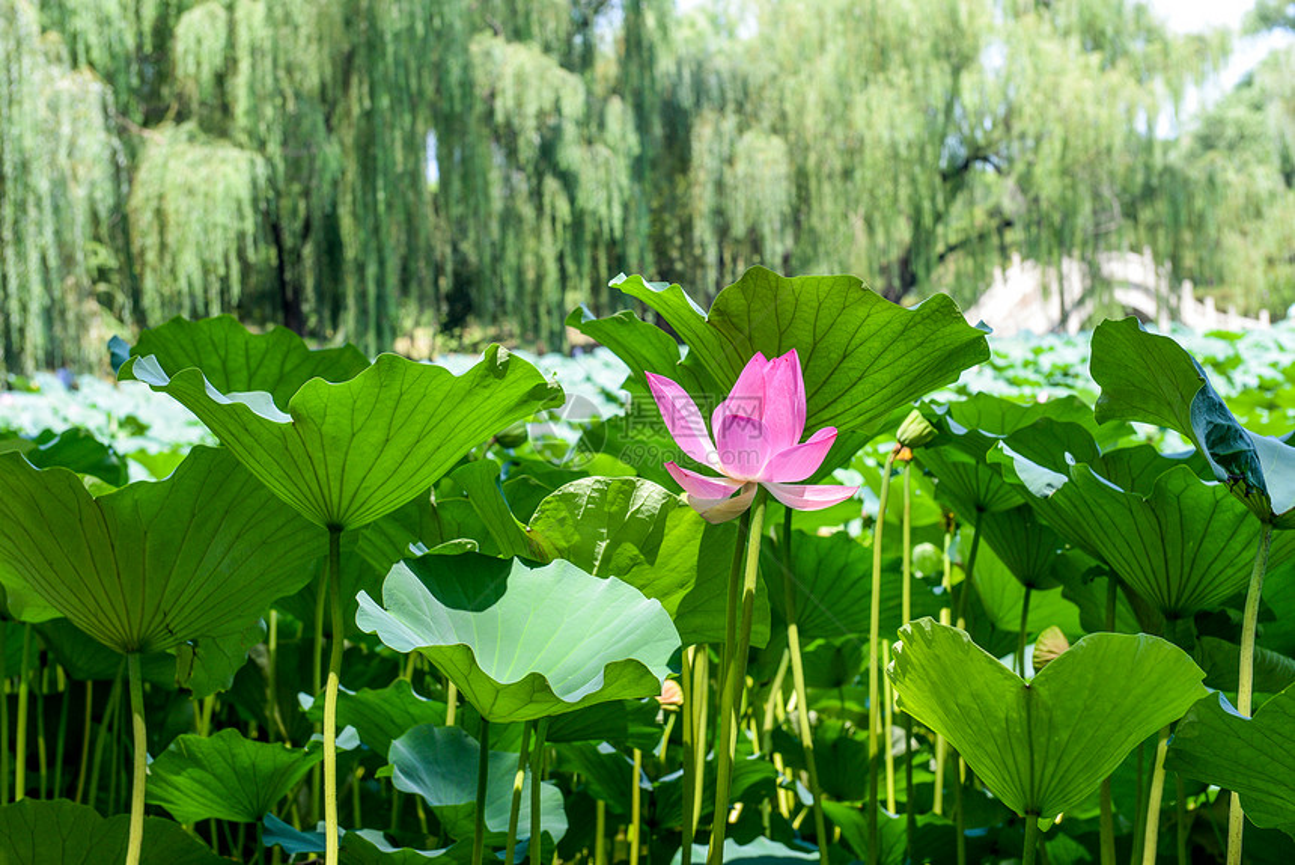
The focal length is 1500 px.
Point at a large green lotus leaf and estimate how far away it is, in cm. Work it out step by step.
Location: (351, 425)
Opposite edges: (119, 374), (559, 401)
Span in the image = sqrt((559 - 119)^2 + (401 - 374)^2) = 441 px
Physical span ≈ 46.5 cm
Depth = focal length * physical span / span in the image = 1500 * 46.5 / 441 = 158.2 cm
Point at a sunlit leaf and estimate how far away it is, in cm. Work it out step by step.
Location: (1044, 710)
Opposite edges: (902, 704), (1185, 710)
Span in the image = sqrt((1185 - 902)^2 + (710 - 704)^2) = 283 px
Physical span ≈ 27.8 cm
Depth = focal length * physical span / span in the image = 1500 * 27.8 / 283 = 147.3 cm
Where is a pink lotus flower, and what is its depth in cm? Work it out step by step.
Location: (750, 442)
Opposite edges: (657, 406), (857, 487)
Span in the image = sqrt((857 - 657)^2 + (487 - 406)^2) = 216 px
Physical span ≈ 21.4 cm
Depth = focal length * physical span / span in the image = 1500 * 21.4 / 216 = 148.6 cm
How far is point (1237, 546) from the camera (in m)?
1.676
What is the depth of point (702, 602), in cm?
174.7
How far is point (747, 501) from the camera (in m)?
1.475
